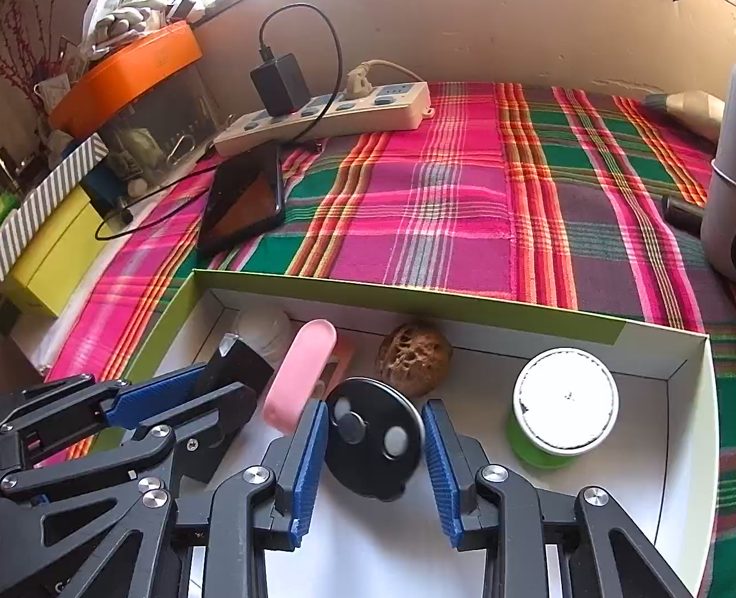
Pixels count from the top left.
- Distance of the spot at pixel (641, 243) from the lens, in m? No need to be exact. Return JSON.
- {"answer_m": 0.15}
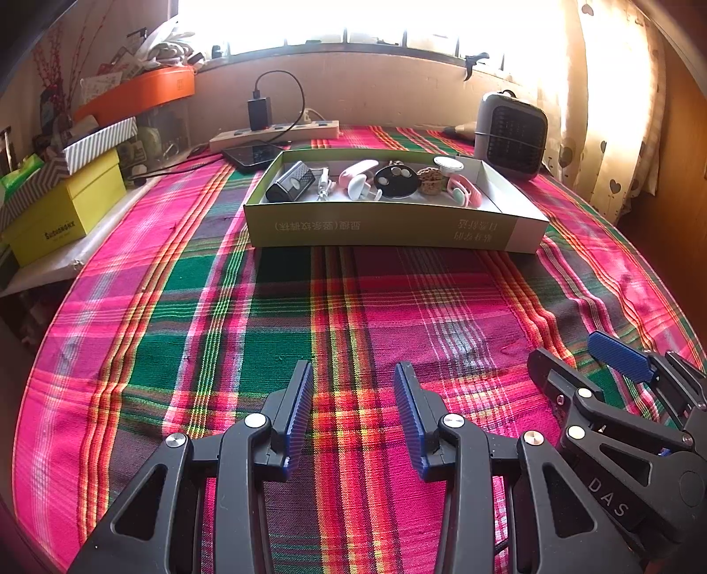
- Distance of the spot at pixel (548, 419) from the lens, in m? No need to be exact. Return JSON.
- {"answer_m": 0.11}
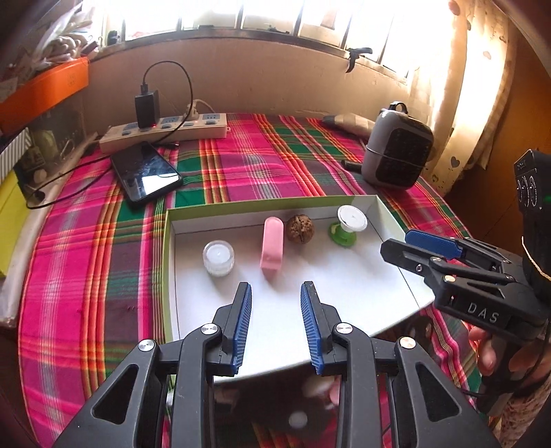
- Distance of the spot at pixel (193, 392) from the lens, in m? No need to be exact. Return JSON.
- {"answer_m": 0.05}
